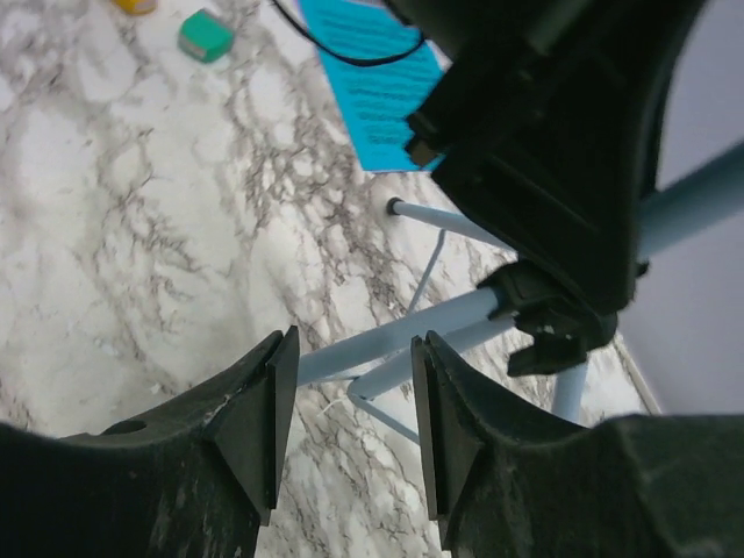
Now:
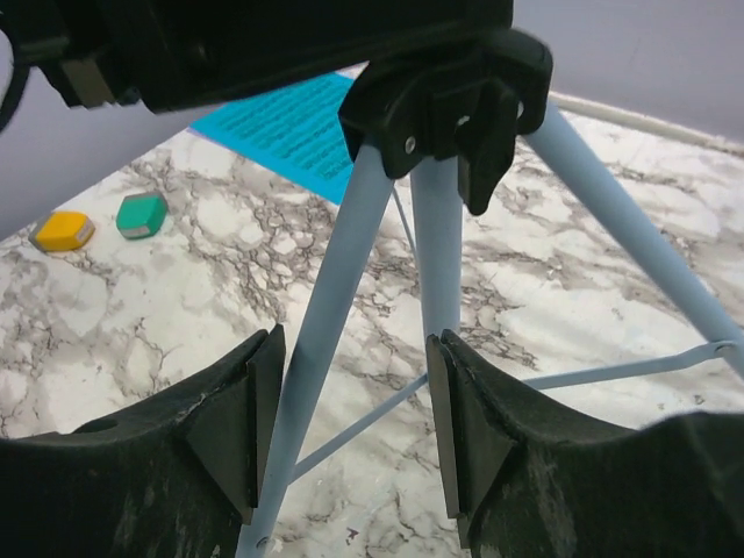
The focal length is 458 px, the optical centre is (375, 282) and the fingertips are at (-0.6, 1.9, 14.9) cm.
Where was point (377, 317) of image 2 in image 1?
[331, 280]
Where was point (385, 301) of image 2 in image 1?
[344, 273]
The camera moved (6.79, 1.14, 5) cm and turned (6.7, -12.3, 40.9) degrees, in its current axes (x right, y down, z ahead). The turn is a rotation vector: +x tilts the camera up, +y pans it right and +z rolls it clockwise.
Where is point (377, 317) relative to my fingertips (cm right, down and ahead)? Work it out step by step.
In image 1: (331, 280)
Lens distortion: small
Corrected for the turn = (331, 280) rotated by (-6.7, 12.3, -40.9) degrees = (450, 325)
Shift in x = 450 - 377 = 73 px
Pixels from centre = 450 - 375 = 75 px
Depth = (focal length · move right - pixels from centre · move ahead) / shift = (458 · 6.79 - 75 · 5) / 73 = (3109.82 - 375) / 73 = 2734.82 / 73 = 37.5 cm
Right of the camera = (x - centre x) · depth / focal length = (377 - 375) · 37.5 / 458 = 0.2 cm
Down from the camera = (y - centre y) · depth / focal length = (317 - 282) · 37.5 / 458 = 2.9 cm
Offset = (right, down, depth) - fingertips = (0.2, 2.9, 37.5) - (-0.6, 1.9, 14.9) = (0.8, 1.0, 22.6) cm
Between the fingers? no
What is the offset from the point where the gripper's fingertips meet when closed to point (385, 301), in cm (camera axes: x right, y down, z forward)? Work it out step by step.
In image 1: (344, 273)
Lens distortion: small
Corrected for the turn = (344, 273) rotated by (-6.7, 12.3, -40.9) degrees = (455, 311)
Shift in x = 455 - 385 = 70 px
Pixels from centre = 455 - 375 = 80 px
Depth = (focal length · move right - pixels from centre · move ahead) / shift = (458 · 6.79 - 80 · 5) / 70 = (3109.82 - 400) / 70 = 2709.82 / 70 = 38.7 cm
Right of the camera = (x - centre x) · depth / focal length = (385 - 375) · 38.7 / 458 = 0.8 cm
Down from the camera = (y - centre y) · depth / focal length = (301 - 282) · 38.7 / 458 = 1.6 cm
Offset = (right, down, depth) - fingertips = (0.8, 1.6, 38.7) - (-0.6, 1.9, 14.9) = (1.4, -0.3, 23.8) cm
Between the fingers? no
